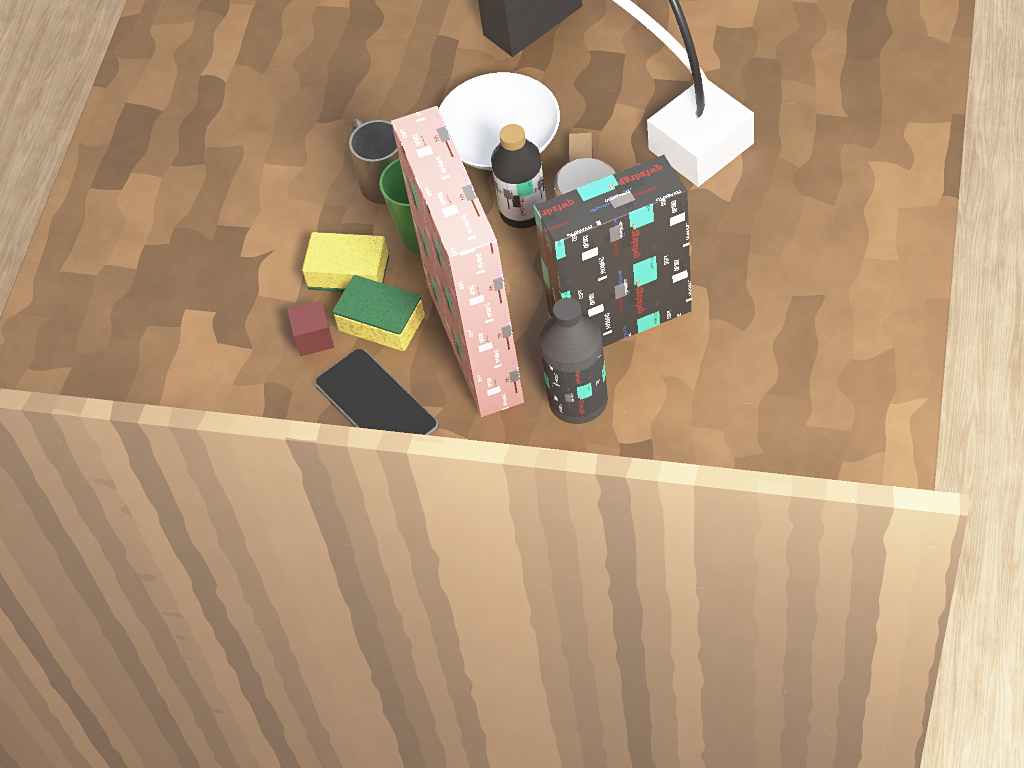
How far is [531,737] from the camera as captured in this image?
2.162 metres

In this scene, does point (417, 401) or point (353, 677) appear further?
point (417, 401)

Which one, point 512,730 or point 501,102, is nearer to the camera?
point 512,730

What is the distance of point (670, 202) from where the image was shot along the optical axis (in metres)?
2.147

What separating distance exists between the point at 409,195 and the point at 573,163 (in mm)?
223

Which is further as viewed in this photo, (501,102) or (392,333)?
(501,102)

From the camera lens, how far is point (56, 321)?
7.915 ft

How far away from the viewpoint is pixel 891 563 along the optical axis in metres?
1.694

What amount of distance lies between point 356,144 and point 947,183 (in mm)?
724

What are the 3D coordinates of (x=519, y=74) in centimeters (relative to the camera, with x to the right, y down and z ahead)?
(1.0, -39.3, 250.9)

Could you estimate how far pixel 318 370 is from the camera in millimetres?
2334

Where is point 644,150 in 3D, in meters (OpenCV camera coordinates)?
(0.166, -0.292, 2.473)

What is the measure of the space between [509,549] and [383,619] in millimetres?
233

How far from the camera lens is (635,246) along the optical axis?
2.184 m

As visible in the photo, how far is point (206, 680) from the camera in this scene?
2.200 meters

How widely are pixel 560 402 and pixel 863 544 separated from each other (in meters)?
0.615

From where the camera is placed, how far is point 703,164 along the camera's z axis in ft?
7.889
